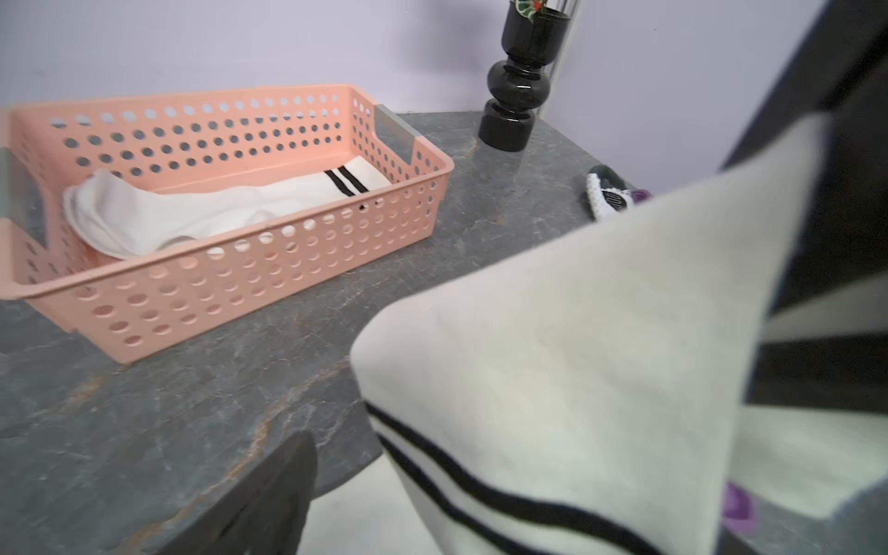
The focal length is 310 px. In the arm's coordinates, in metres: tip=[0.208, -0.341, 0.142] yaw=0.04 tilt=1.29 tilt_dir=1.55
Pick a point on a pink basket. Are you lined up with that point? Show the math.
Pink basket: at (143, 303)
Going straight down, the gripper lands at: (404, 532)
Offset right in the picture ≈ -0.173 m
Offset up in the picture ≈ 0.091 m
Picture right, in the arm's axes = (cos(yaw), sin(yaw)) = (cos(0.04), sin(0.04)) = (0.999, 0.040)
Picture up, in the arm's axes = (-sin(yaw), cos(yaw)) = (-0.040, 0.999)
Move = offset right × picture right + offset up × picture up = -0.173 × (0.999, 0.040) + 0.091 × (-0.040, 0.999) = (-0.176, 0.084) m
New position = tip + move = (0.208, -0.341) + (-0.176, 0.084) = (0.032, -0.257) m
Length of the move = √((-0.176)² + 0.084²) = 0.195 m
Lined up (within 0.02 m)? 0.195 ≥ 0.02, so no
